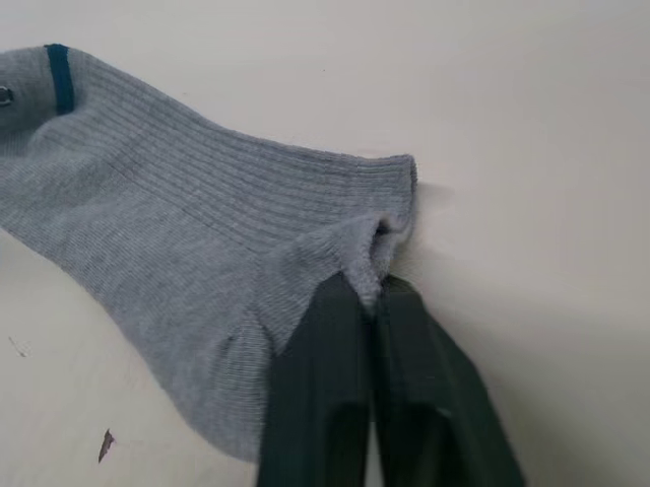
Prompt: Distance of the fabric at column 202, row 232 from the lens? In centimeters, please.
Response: 12.8

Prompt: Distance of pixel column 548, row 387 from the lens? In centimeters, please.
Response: 9.0

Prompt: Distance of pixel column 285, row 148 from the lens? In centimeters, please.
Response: 13.2

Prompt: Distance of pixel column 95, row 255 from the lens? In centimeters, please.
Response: 13.1

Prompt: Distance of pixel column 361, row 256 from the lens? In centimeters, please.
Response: 9.0

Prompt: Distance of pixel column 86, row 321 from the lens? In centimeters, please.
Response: 12.4

